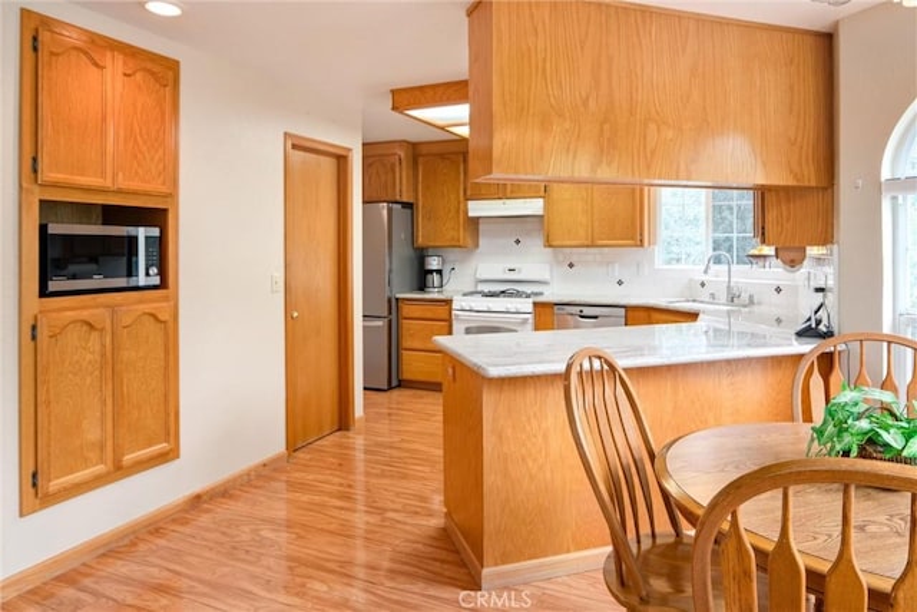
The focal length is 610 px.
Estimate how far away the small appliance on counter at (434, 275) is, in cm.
626.2
